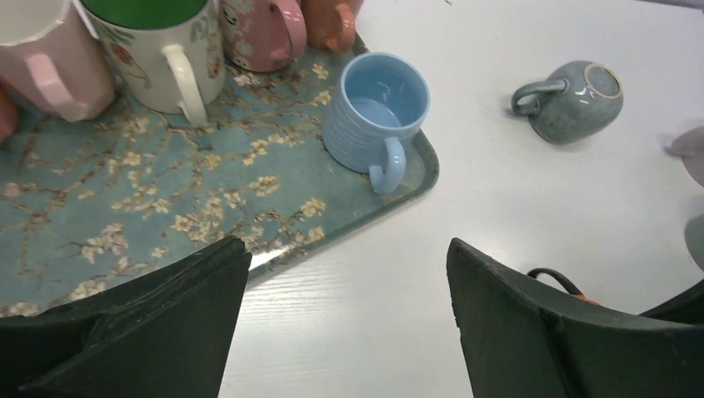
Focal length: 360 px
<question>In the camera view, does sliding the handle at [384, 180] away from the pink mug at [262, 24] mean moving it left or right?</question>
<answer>right</answer>
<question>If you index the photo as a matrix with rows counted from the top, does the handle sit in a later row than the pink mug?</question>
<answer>yes</answer>
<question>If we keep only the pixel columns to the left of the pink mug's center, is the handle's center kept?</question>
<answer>no</answer>
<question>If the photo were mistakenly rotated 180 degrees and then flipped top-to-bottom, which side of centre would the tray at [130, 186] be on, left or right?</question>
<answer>right</answer>
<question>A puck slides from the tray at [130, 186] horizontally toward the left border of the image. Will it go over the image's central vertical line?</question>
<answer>no</answer>
